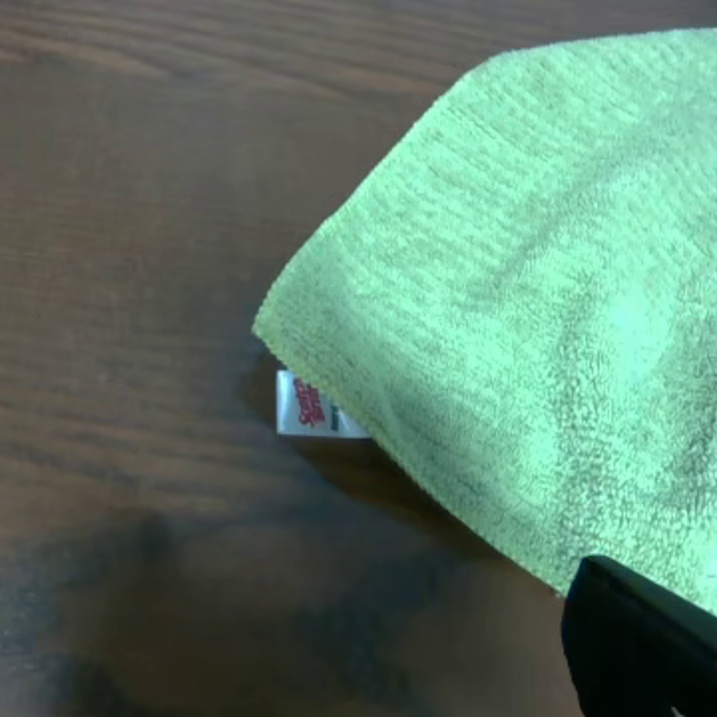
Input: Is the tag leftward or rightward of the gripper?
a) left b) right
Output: b) right
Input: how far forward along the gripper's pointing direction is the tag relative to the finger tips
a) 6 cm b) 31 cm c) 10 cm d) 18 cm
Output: c) 10 cm
